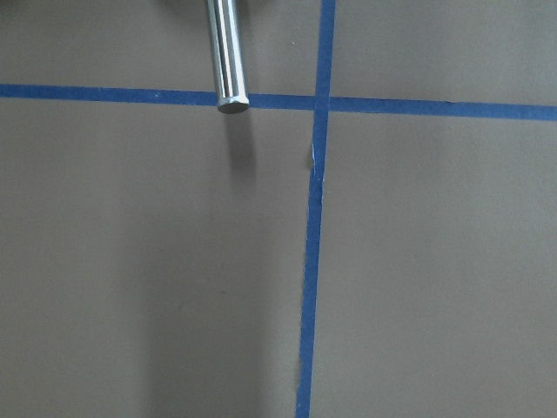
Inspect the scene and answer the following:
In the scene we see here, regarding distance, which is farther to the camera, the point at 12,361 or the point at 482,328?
the point at 12,361

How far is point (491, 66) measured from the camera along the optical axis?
277 millimetres

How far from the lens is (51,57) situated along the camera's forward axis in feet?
0.97

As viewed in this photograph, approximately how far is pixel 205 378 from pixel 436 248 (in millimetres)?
190

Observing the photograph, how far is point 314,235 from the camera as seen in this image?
0.29 m

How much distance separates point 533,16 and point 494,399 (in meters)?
0.27

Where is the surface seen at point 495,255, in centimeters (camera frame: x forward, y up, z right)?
(27.9, -3.3, 15.0)

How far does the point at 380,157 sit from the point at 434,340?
0.440 ft

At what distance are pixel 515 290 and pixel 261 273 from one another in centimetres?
17.8

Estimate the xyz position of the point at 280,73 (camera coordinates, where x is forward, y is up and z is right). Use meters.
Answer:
(0.285, 0.095, 0.001)

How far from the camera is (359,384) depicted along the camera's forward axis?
0.29 m

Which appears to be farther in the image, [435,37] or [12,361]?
[12,361]

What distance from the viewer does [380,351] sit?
0.937 ft

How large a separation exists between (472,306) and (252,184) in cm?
17.6

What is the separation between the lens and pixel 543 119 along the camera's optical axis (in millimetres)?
275

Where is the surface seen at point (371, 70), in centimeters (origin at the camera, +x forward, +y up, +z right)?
(28.2, 9.6, 6.4)

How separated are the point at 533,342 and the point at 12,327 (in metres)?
0.38

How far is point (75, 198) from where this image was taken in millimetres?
298

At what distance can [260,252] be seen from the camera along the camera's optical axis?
29.0 centimetres

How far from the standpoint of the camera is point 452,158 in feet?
0.92
